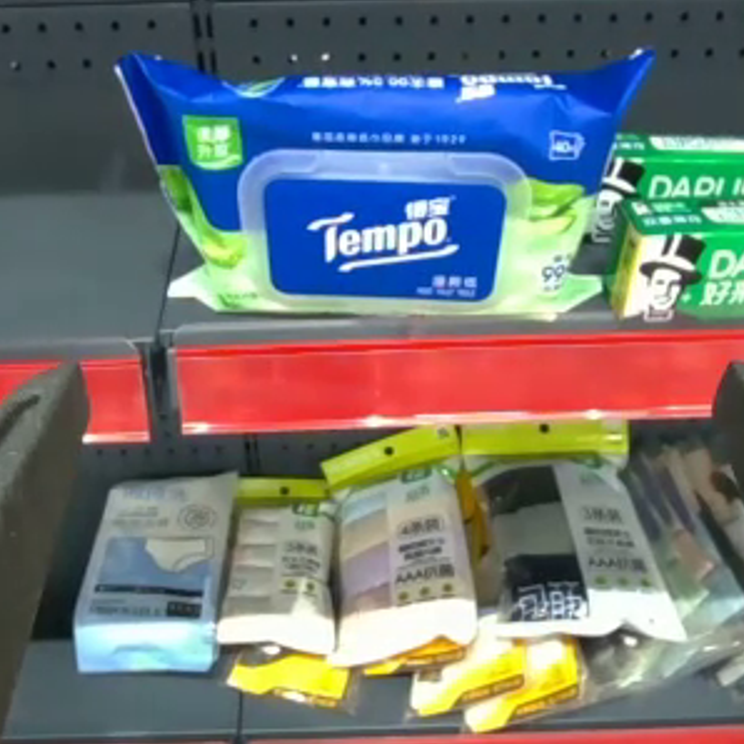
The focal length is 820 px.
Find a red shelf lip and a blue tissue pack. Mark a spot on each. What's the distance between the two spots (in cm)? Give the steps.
Red shelf lip: at (632, 373), depth ≈ 37.7 cm
Blue tissue pack: at (151, 582), depth ≈ 71.9 cm
Offset in the image plane ≈ 33.7 cm
Depth offset = 71.9 − 37.7 = 34.2 cm
Straight-line distance = √(offset in the image plane² + depth offset²) = √(33.7² + 34.2²) = 48.0 cm
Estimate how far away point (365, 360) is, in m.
0.36
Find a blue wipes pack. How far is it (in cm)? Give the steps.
Position in the image: (378, 193)
Edge pixels: (164, 185), (598, 183)
Size in the image = √((598 − 164)² + (185 − 183)²) = 434 px
Real size ≈ 17.2 cm
Distance from the camera = focal length × real size / size in the image = 820 × 17.2 / 434 = 32.5 cm
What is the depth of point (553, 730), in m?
0.70
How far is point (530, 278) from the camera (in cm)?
34.7
